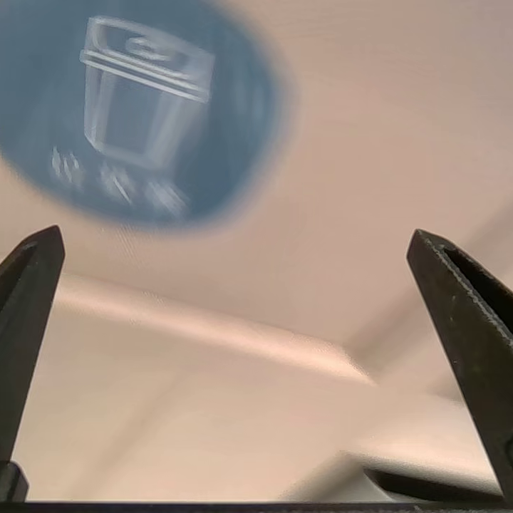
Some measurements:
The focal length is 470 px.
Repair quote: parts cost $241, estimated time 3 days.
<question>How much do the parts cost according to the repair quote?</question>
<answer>The parts cost $241.</answer>
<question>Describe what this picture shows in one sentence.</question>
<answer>A blurry close-up of a pale beige surface with a round blue sticker bearing a white outline of a bin or cup, seen between two dark gripper fingers.</answer>
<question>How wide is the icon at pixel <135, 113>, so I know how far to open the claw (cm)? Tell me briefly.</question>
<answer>4.0 centimeters</answer>
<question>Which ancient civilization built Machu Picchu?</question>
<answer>The Inca</answer>
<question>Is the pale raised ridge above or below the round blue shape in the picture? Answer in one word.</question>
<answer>Below</answer>
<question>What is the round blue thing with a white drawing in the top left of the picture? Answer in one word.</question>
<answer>Sticker</answer>
